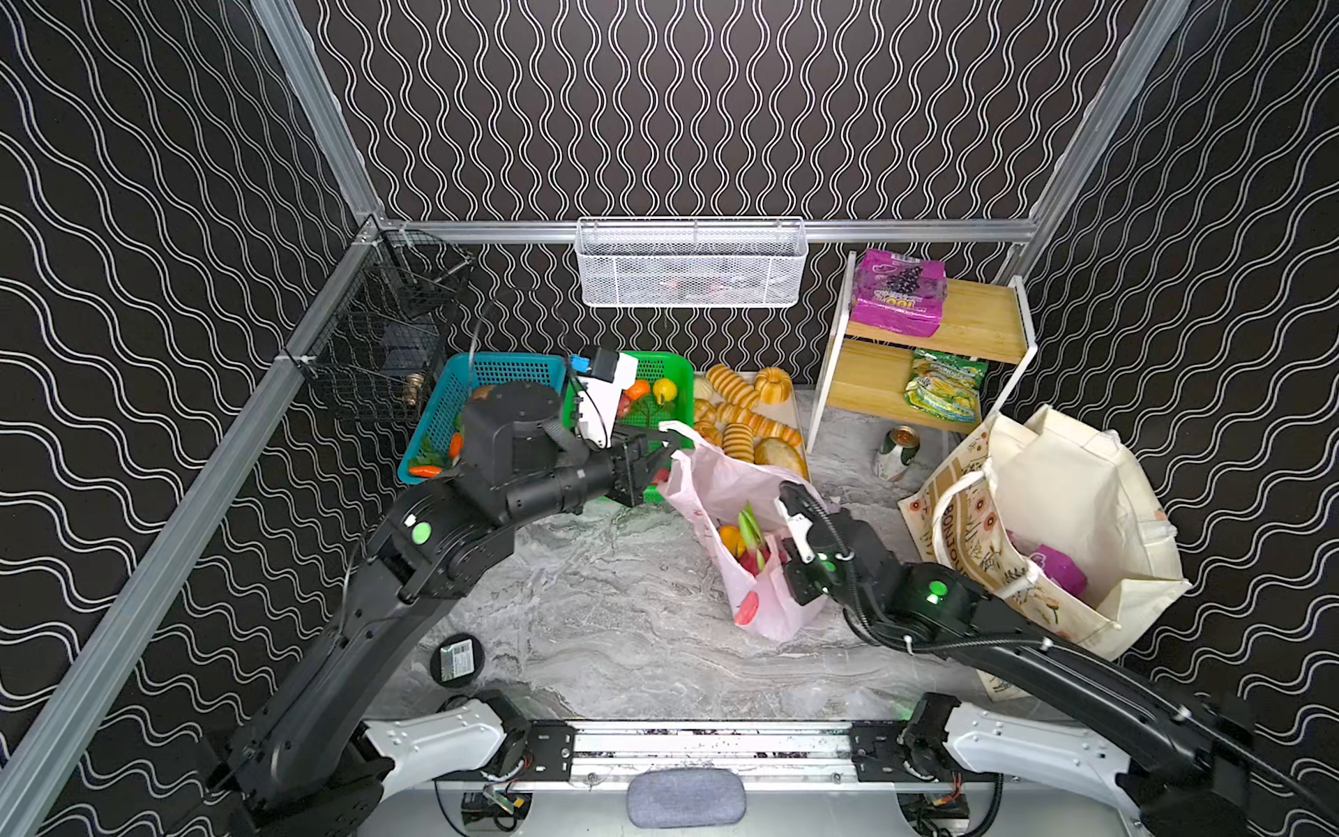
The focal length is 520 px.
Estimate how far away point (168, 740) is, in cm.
55.9
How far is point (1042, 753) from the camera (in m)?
0.547
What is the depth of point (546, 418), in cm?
38.6
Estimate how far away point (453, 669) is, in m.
0.817
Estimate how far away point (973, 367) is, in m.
1.019
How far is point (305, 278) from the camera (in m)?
0.779
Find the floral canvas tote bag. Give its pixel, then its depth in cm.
(1049, 515), 82.5 cm
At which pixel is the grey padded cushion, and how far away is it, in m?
(655, 794), 0.703 m
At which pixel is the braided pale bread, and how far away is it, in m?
(706, 413), 1.131 m
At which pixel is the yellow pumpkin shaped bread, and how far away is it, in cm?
(773, 386), 117.3 cm
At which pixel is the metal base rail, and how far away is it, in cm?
(867, 755), 75.3 cm
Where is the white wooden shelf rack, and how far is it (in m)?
(987, 322), 0.871 m
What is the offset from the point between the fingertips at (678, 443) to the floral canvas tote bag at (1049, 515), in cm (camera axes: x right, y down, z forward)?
59.2, 11.5, 26.3
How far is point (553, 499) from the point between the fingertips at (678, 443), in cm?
16.4
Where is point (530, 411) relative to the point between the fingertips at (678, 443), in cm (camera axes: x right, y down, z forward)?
-11.2, -2.4, -17.2
